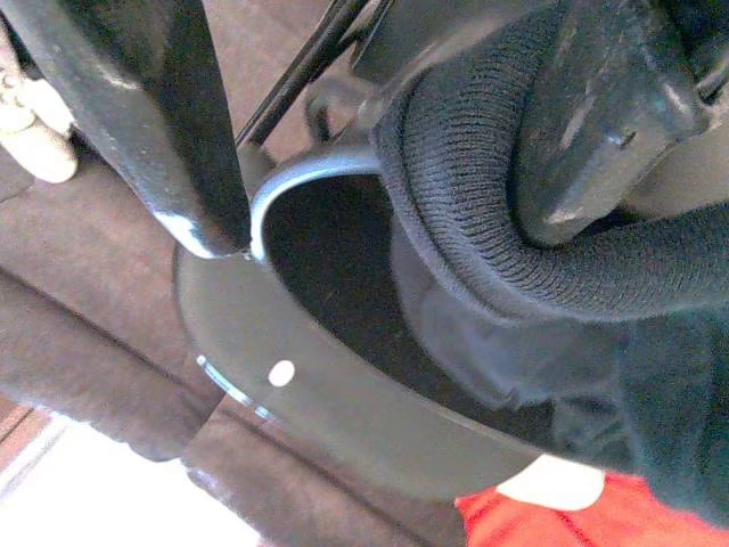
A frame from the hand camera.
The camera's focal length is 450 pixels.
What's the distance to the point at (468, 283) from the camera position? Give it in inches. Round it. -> 4 inches
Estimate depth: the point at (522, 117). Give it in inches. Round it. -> 3 inches
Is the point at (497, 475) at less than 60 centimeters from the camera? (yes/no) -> Yes
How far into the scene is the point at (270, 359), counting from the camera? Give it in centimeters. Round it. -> 43 centimeters
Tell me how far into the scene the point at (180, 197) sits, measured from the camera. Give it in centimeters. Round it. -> 7 centimeters
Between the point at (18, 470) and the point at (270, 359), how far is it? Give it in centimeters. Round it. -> 97 centimeters
